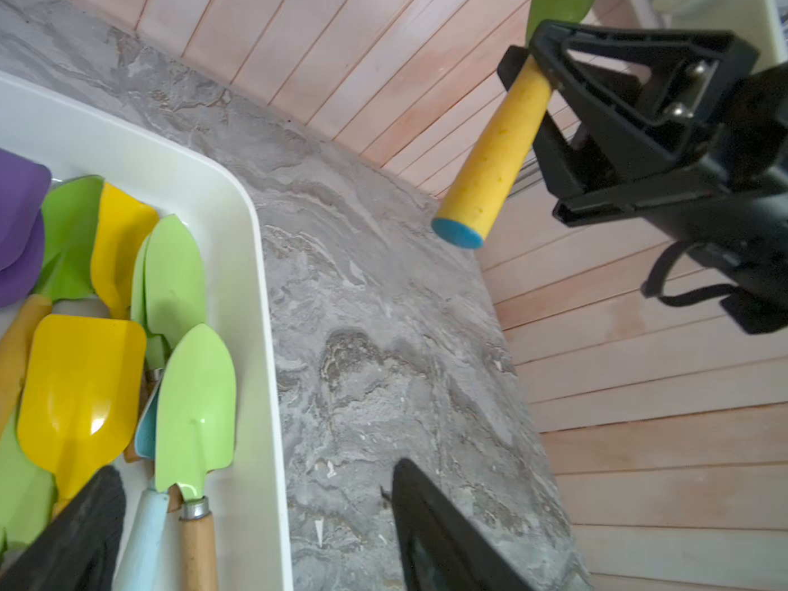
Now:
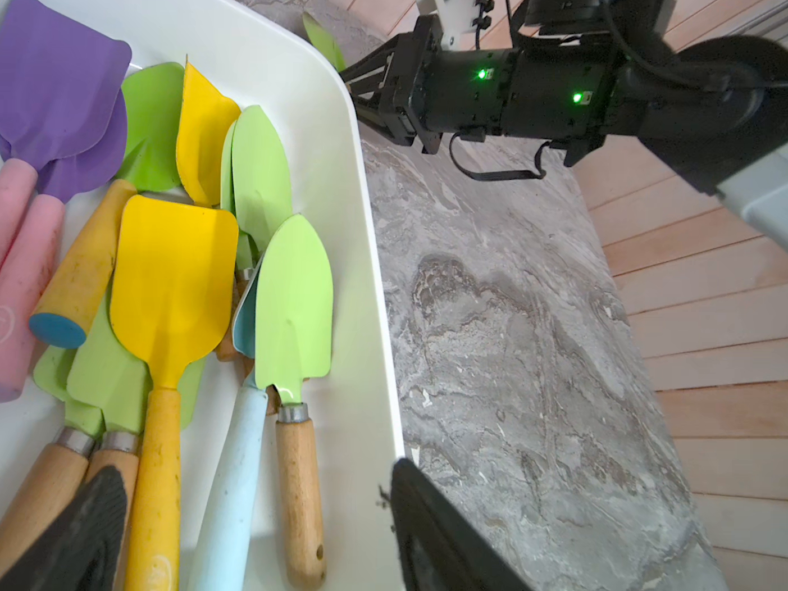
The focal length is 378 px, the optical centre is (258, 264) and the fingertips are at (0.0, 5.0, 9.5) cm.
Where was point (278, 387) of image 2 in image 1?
[180, 485]
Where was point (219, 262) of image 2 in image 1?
[128, 370]
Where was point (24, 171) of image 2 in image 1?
out of view
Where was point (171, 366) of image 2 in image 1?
[77, 475]
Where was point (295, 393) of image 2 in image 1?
[197, 488]
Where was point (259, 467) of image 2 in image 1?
[156, 570]
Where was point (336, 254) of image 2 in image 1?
[239, 353]
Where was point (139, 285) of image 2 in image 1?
[47, 400]
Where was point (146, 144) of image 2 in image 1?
[64, 256]
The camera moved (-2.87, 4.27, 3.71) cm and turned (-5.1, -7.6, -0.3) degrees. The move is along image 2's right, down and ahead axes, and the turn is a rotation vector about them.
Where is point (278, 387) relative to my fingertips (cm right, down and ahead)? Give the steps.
Match in image 1: (180, 485)
Lens distortion: small, but non-square pixels can throw off triangulation
Depth ≈ 21.8 cm
Right of the camera ≈ 1.2 cm
Down from the camera ≈ 6.6 cm
From the fingertips = (right, down, depth) − fingertips = (1.2, 6.6, 21.8) − (0.0, 5.0, 9.5) = (1.2, 1.6, 12.3) cm
Between the fingers? no
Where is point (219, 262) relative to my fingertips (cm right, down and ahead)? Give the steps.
Match in image 1: (128, 370)
Lens distortion: small, but non-square pixels can throw off triangulation
Depth ≈ 22.2 cm
Right of the camera = (x − centre x) × depth / focal length = (219 − 258) × 22.2 / 378 = -2.3 cm
Down from the camera = (y − centre y) × depth / focal length = (262 − 264) × 22.2 / 378 = -0.1 cm
From the fingertips = (right, down, depth) − fingertips = (-2.3, -0.1, 22.2) − (0.0, 5.0, 9.5) = (-2.3, -5.1, 12.7) cm
Between the fingers? no
